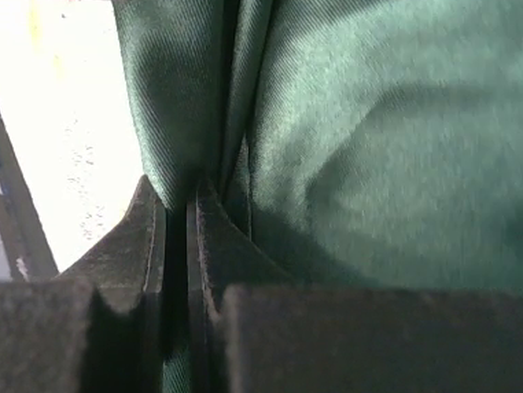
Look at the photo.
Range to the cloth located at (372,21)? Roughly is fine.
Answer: 4 inches
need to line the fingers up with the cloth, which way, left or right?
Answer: right
